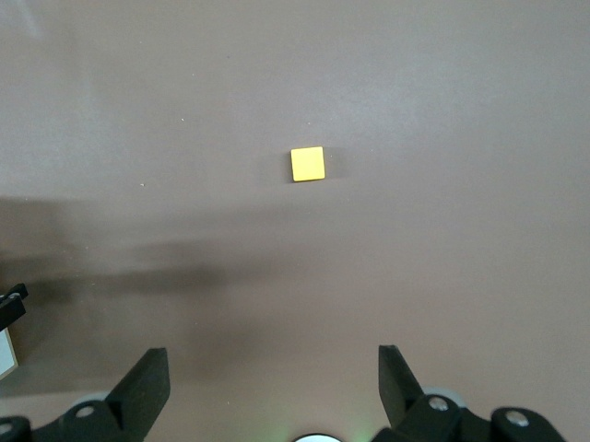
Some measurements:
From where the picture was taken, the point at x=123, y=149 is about 61.9 cm away.
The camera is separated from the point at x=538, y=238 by 61.3 cm.
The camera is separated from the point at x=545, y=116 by 57.3 cm.
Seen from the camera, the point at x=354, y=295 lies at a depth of 65.0 cm.
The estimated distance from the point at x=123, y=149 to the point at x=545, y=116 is 70.8 cm.
